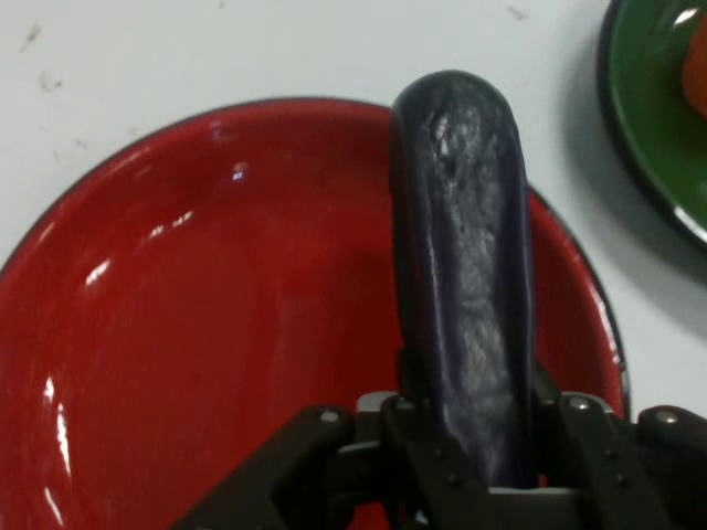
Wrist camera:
**Question:** Please compute the straight-line distance between the surface at column 361, row 374 and the surface at column 283, row 186.
**Answer:** around 3.6 in

**Question:** What's the as-the-crow-flies distance from the surface at column 304, row 113 to the surface at column 609, row 146?
**Answer:** around 5.4 in

**Question:** Check whether the distance from the camera to the surface at column 301, row 154 exceeds 7 in.
**Answer:** yes

**Question:** Find the distance between the surface at column 304, row 113 and the camera.
**Answer:** around 11.1 in

**Question:** Which lies at a shorter distance from the camera: the surface at column 661, row 373 or the surface at column 609, row 146?
**Answer:** the surface at column 661, row 373

**Question:** Can you measure the surface at column 661, row 373 to the surface at column 301, row 154?
**Answer:** around 6.8 in

**Question:** How far does the surface at column 361, row 374 lie from the point of view of this shot?
**Answer:** around 10.7 in

